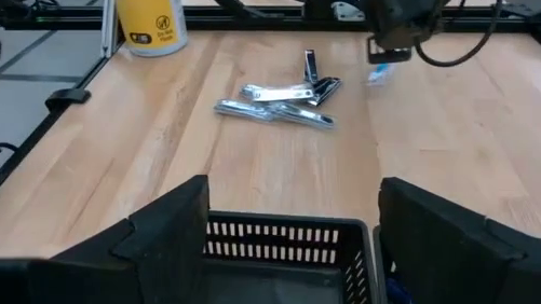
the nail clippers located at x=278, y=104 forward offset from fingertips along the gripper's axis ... 0.34 m
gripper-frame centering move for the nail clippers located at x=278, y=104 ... 0.01 m right; 0.07 m down
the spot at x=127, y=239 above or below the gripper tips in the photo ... below
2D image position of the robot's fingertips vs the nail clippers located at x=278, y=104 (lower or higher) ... lower
